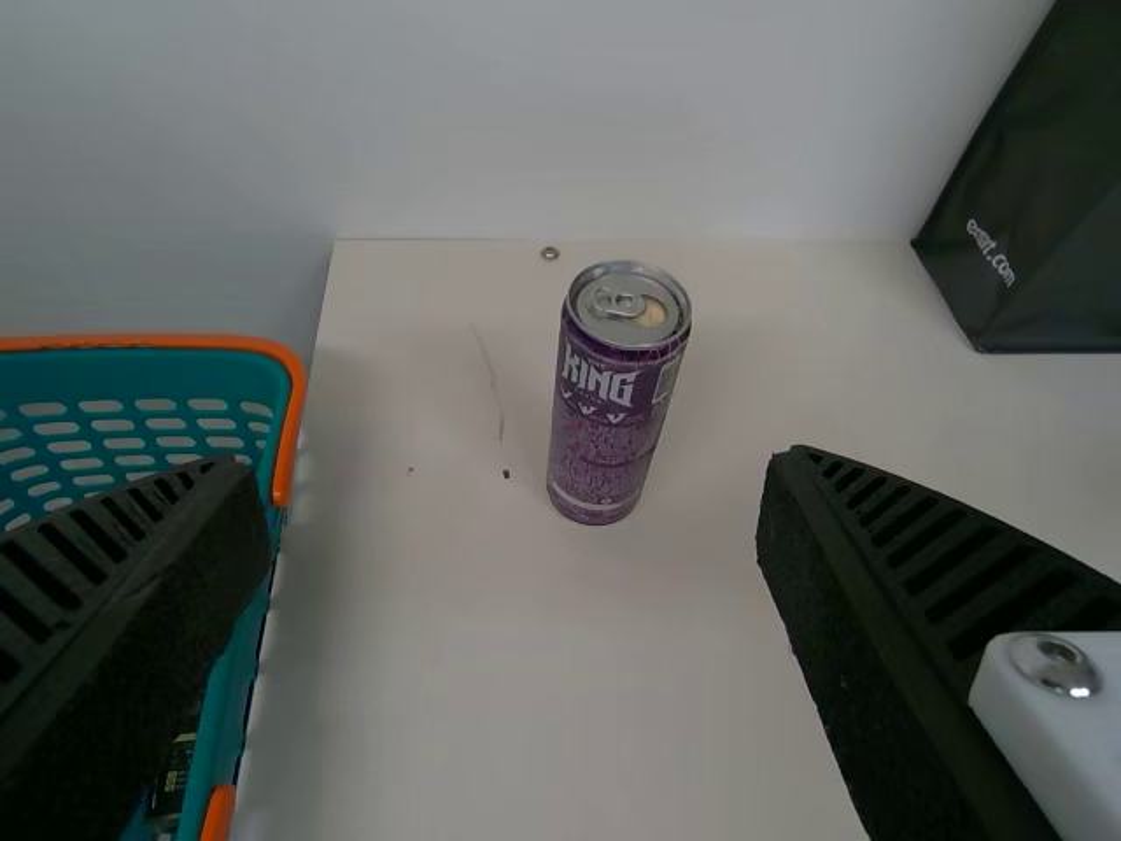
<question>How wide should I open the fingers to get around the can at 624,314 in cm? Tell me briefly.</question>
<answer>Around 5.3 cm, I'd say.</answer>
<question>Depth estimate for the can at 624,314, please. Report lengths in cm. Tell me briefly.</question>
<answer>The camera is 28.9 cm from the can at 624,314.</answer>
